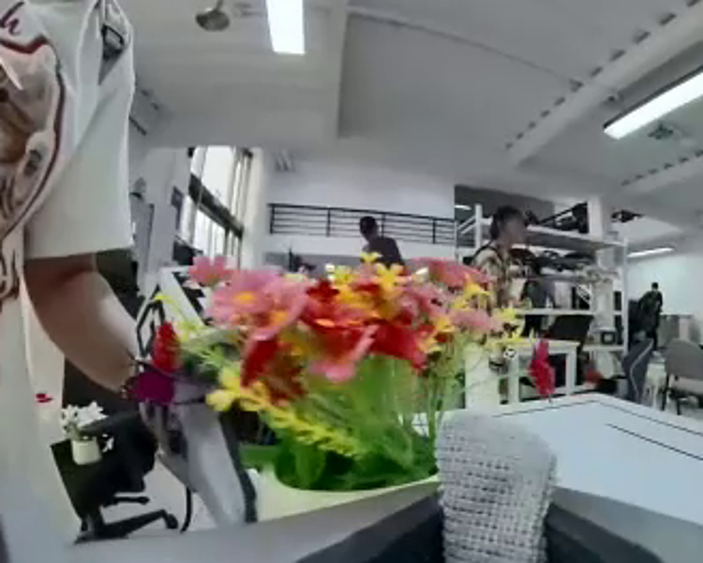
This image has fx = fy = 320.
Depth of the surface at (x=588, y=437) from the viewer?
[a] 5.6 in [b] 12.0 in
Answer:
b
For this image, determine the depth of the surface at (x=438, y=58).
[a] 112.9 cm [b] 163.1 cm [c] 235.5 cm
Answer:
c
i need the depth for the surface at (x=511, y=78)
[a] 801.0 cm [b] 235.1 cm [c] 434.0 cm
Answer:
b
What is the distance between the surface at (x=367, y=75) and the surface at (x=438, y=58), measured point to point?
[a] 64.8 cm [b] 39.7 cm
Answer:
a
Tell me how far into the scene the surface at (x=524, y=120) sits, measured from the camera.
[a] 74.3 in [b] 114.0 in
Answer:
b
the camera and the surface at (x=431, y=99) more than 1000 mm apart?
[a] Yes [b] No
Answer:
a
